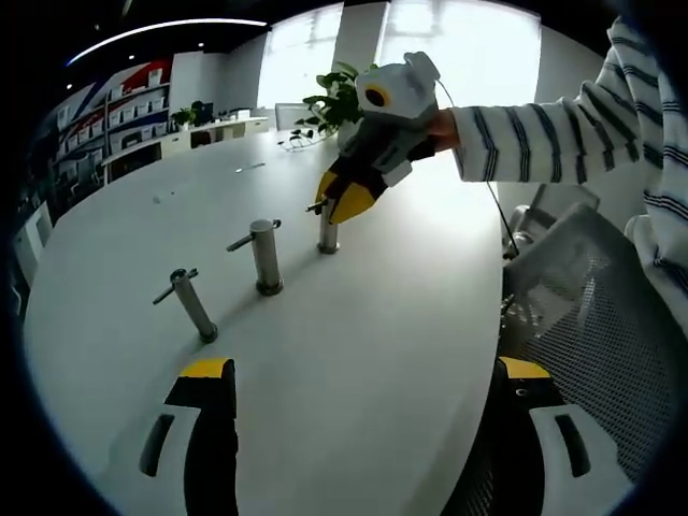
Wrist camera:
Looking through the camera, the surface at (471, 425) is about 12.0 cm away.
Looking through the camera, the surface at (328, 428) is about 11.5 cm away.
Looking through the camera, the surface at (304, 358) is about 15.3 cm away.
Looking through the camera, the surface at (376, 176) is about 21.0 cm away.
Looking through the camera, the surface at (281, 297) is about 19.5 cm away.
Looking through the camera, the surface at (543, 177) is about 21.4 cm away.
